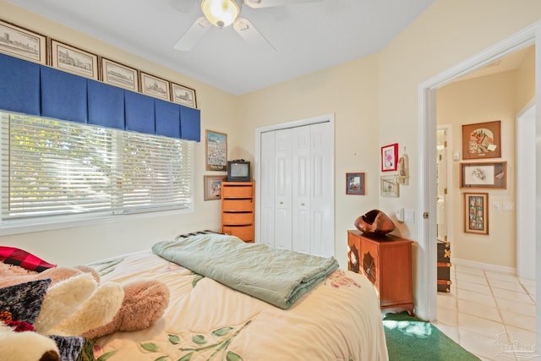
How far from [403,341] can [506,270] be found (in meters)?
2.38

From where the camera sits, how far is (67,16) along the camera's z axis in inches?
76.2

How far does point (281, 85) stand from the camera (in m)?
3.33

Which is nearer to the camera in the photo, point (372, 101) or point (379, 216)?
point (379, 216)

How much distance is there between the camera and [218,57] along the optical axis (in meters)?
2.63

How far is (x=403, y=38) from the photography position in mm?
2188

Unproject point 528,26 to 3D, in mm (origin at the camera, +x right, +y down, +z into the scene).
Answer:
(1422, -847, 1220)

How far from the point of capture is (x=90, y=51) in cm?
216

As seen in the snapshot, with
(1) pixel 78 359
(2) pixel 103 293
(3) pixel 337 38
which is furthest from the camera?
(3) pixel 337 38

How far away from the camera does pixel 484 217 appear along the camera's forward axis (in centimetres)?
306

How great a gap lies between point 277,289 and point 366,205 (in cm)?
199

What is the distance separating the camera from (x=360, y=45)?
241 cm

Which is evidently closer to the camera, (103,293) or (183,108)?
(103,293)

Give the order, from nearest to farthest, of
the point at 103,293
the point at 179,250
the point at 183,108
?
1. the point at 103,293
2. the point at 179,250
3. the point at 183,108

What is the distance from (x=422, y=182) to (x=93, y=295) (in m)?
2.31

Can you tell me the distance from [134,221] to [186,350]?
222 cm

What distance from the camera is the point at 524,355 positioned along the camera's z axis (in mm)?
1586

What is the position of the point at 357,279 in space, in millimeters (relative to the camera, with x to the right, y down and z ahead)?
(477, 544, 1219)

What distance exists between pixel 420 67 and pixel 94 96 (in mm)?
3079

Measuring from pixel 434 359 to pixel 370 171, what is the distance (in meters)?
1.71

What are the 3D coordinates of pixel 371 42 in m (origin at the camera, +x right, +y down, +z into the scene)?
(1.08, -1.47, 2.37)

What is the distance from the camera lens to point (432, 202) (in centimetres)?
196

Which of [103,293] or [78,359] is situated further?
[103,293]
